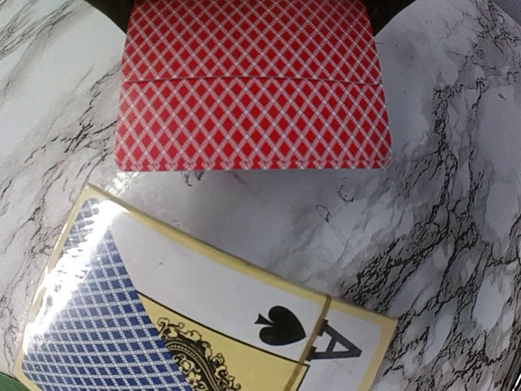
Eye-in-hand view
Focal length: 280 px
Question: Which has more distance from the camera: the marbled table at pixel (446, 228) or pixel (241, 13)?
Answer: the marbled table at pixel (446, 228)

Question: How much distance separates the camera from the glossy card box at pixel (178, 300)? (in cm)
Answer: 5.7 centimetres

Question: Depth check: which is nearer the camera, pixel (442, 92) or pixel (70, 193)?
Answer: pixel (70, 193)

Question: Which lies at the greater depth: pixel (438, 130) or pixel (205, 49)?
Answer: pixel (438, 130)

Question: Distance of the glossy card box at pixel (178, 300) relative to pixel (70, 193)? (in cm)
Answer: 5.9 centimetres

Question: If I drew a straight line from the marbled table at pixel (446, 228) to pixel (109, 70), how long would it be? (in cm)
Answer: 15.1 centimetres

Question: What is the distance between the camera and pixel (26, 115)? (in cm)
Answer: 9.0 centimetres

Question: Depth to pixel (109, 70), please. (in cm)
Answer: 9.8 centimetres

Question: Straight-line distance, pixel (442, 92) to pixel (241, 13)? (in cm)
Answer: 10.8 centimetres

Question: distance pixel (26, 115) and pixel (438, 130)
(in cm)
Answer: 18.3 centimetres

